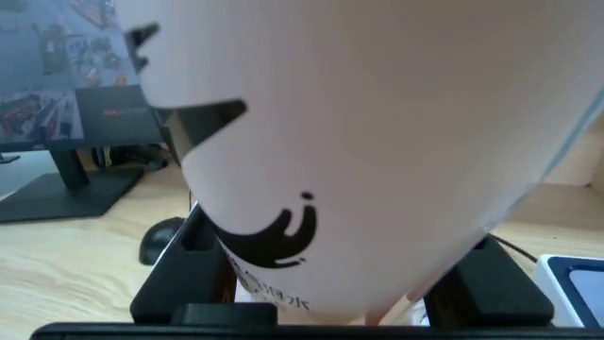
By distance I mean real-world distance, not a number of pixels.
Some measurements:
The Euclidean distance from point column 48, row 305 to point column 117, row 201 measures 23 centimeters.
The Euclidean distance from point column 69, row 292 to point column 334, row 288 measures 44 centimeters.
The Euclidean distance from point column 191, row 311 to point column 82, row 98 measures 59 centimeters.
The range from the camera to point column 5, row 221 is 52 centimeters.
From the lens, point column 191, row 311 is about 6 centimeters away.
